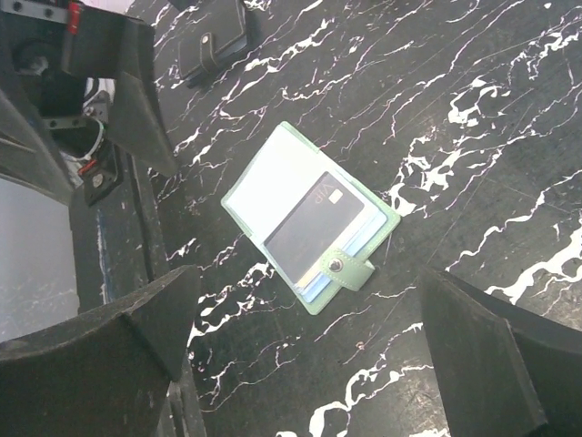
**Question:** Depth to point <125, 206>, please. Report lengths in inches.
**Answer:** 20.2 inches

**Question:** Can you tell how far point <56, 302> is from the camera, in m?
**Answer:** 0.528 metres

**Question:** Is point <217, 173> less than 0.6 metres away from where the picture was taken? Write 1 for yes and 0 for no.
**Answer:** 1

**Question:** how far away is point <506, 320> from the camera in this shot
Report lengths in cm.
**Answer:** 8.5 centimetres

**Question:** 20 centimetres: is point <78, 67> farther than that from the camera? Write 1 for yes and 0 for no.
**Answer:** 1

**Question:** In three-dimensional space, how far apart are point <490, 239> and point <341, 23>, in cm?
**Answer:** 26.8 centimetres

